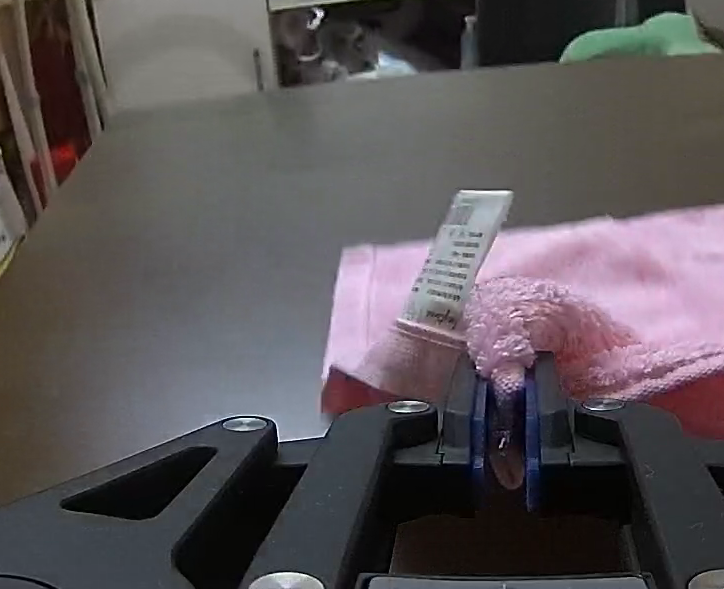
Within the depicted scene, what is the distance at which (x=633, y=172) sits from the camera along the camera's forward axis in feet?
1.62

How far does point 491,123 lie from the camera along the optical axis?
0.61 metres

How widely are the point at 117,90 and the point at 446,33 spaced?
33.83 inches

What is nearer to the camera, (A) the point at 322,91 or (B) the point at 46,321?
(B) the point at 46,321

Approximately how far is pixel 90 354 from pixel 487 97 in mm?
442

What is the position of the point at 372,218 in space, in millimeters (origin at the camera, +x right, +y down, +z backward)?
(7, -49, -481)

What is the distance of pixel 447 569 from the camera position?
0.818ft

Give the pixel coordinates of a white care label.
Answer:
[457,258]

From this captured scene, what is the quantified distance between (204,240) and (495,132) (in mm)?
257

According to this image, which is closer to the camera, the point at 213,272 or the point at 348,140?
the point at 213,272

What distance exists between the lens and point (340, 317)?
1.239 ft

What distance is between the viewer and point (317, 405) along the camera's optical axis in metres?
0.33

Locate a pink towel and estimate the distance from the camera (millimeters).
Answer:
[702, 278], 353 millimeters

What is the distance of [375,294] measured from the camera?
1.265 ft

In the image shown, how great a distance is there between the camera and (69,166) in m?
1.75

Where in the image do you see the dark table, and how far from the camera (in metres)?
[252, 198], 0.527 metres

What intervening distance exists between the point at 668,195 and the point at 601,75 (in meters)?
0.28

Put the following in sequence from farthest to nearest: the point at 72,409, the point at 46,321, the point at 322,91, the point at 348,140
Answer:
the point at 322,91
the point at 348,140
the point at 46,321
the point at 72,409

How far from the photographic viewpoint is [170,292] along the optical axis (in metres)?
0.43

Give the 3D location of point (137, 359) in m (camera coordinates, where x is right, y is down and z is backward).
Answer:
(-0.118, 0.036, -0.376)
